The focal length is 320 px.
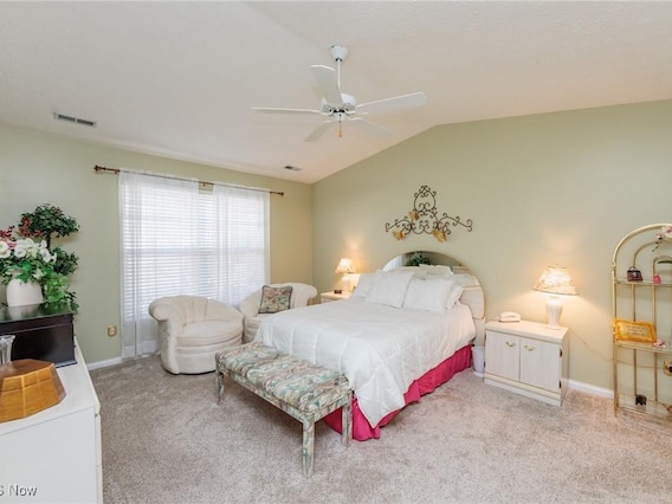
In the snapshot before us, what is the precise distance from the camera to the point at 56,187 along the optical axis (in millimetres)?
3404

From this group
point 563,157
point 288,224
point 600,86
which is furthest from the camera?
point 288,224

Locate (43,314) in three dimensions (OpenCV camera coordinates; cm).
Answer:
(-159, 34, 183)

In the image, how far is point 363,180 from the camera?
16.0ft

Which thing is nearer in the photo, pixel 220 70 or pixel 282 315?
pixel 220 70

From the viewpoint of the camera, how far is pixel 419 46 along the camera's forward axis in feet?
7.09

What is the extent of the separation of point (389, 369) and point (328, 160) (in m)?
3.24

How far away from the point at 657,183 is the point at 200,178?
4.88 metres

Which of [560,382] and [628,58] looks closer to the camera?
[628,58]

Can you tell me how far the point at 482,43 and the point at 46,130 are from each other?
157 inches

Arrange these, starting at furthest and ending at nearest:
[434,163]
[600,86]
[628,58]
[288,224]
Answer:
[288,224]
[434,163]
[600,86]
[628,58]

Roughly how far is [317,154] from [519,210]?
2.62 m

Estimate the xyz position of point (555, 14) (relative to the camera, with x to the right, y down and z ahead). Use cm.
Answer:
(123, -132, 175)

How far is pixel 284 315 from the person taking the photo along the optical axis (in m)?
3.15

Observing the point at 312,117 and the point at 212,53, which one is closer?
the point at 212,53

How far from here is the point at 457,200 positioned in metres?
3.85

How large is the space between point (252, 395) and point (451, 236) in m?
2.82

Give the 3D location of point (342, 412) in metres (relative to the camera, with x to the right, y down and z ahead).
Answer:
(0.05, 1.14, 2.30)

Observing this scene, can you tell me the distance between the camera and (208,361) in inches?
138

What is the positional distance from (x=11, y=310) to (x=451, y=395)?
3.30 meters

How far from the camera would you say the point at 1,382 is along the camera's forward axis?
1.22 m

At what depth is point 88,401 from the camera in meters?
1.36

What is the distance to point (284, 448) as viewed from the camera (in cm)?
225
